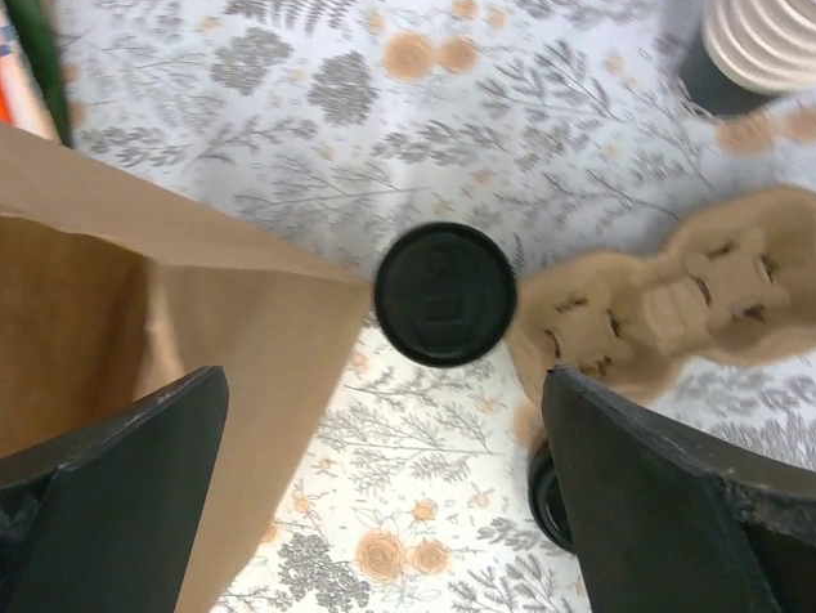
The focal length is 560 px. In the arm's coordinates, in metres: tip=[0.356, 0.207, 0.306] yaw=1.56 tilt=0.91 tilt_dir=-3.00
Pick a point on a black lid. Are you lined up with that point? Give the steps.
Black lid: at (445, 281)
Where the gripper would land if it went straight down: (446, 346)
Gap right in the picture ~ 0.000 m
Gap up in the picture ~ 0.038 m
Picture right, in the arm's axes = (cos(yaw), sin(yaw)) = (cos(1.56), sin(1.56)) = (0.011, 1.000)
Picture up, in the arm's axes = (-sin(yaw), cos(yaw)) = (-1.000, 0.011)
Move = gap right * picture right + gap up * picture up = 0.000 * (0.011, 1.000) + 0.038 * (-1.000, 0.011) = (-0.038, 0.000) m
Target = tip + move = (0.356, 0.207) + (-0.038, 0.000) = (0.318, 0.207) m
Distance to move = sqrt((-0.038)**2 + 0.000**2) = 0.038 m
Lined up (within 0.02 m)? 0.038 >= 0.02, so no
